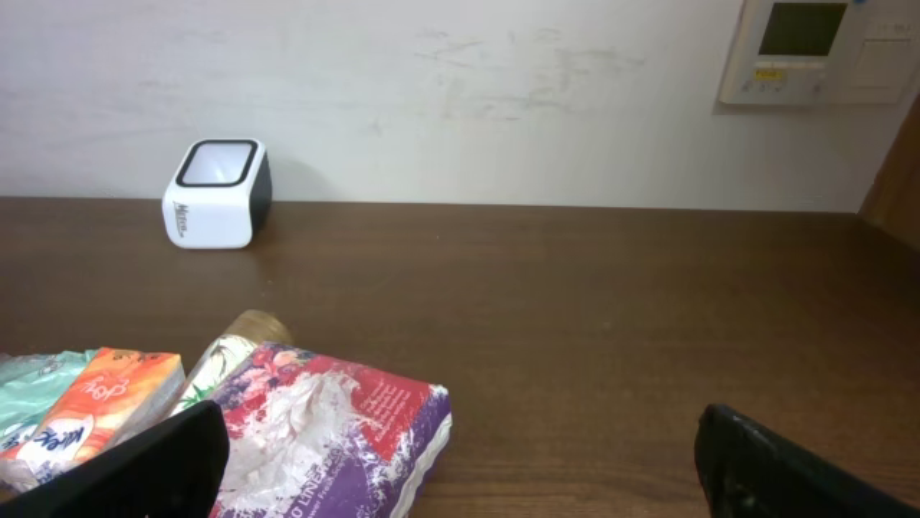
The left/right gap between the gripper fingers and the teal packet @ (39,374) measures 0.25 m to the left.
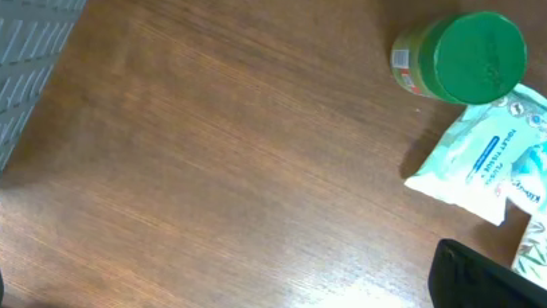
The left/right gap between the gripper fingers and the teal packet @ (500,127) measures 0.23 m to the right.
